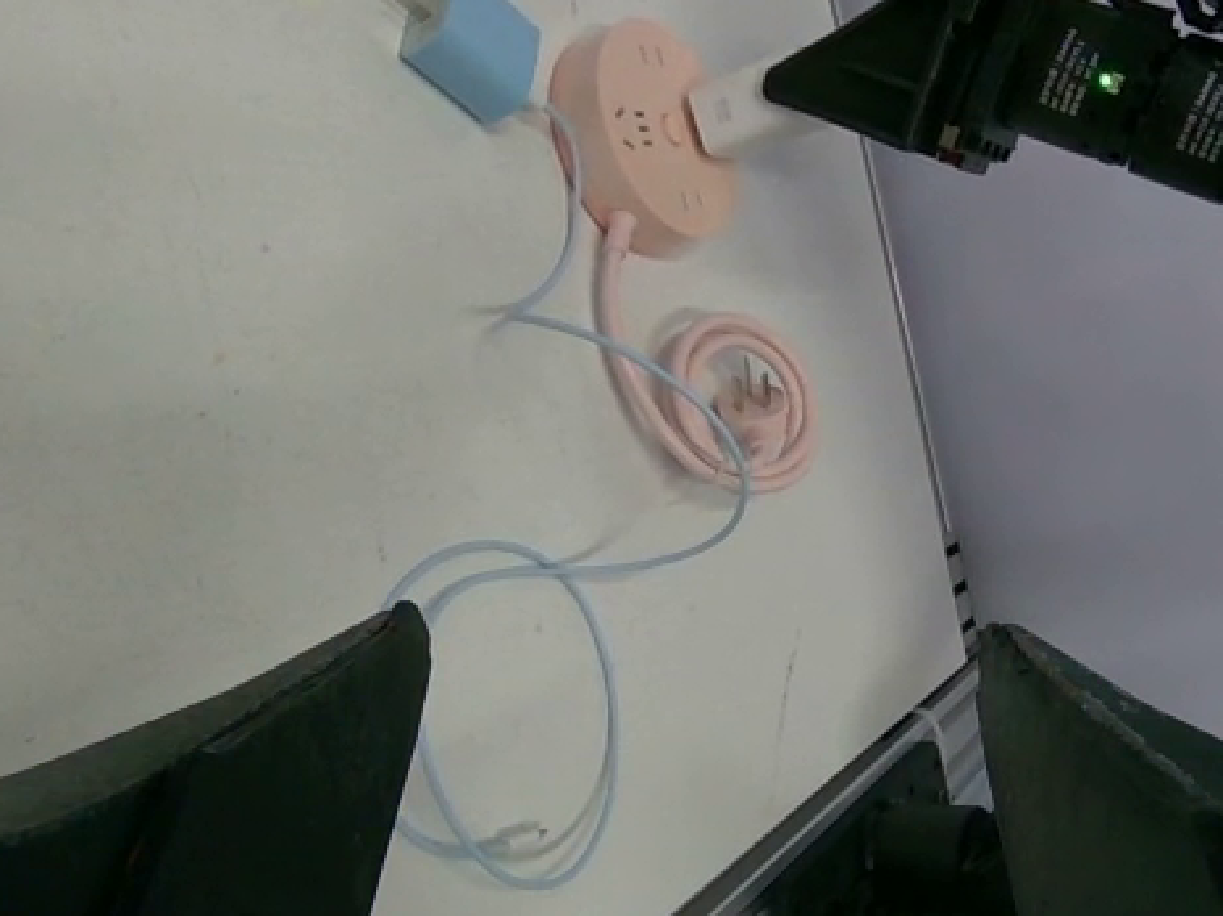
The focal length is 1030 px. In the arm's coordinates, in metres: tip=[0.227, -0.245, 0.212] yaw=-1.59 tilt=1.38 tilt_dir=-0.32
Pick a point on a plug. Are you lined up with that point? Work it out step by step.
Plug: at (472, 43)
Spot straight below the gripper: (56, 728)
Gap right in the picture: about 0.070 m
Gap up in the picture: about 0.254 m
Picture right, in the arm's axes = (cos(yaw), sin(yaw)) = (cos(-1.59), sin(-1.59)) = (-0.019, -1.000)
Picture up, in the arm's axes = (-sin(yaw), cos(yaw)) = (1.000, -0.019)
Move = gap right * picture right + gap up * picture up = 0.070 * (-0.019, -1.000) + 0.254 * (1.000, -0.019) = (0.253, -0.075) m
Goal = tip + move = (0.227, -0.245) + (0.253, -0.075) = (0.480, -0.320) m
Distance to move = sqrt(0.253^2 + (-0.075)^2) = 0.264 m
Lined up (within 0.02 m)? 0.264 >= 0.02, so no
